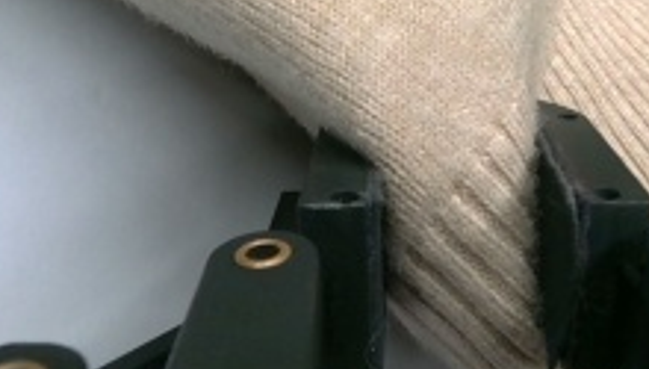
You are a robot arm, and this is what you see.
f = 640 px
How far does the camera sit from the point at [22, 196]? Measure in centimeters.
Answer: From the lens, the point at [22, 196] is about 11.9 cm away.
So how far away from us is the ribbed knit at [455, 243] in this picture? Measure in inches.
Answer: Along the camera's viewing axis, the ribbed knit at [455, 243] is 3.8 in out.
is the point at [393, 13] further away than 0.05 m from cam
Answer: Yes.
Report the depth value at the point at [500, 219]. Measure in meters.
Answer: The camera is separated from the point at [500, 219] by 0.095 m.
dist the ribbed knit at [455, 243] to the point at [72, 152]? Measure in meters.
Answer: The straight-line distance between the ribbed knit at [455, 243] and the point at [72, 152] is 0.073 m.
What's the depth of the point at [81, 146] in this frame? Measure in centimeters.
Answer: The camera sees the point at [81, 146] at a depth of 12.6 cm.
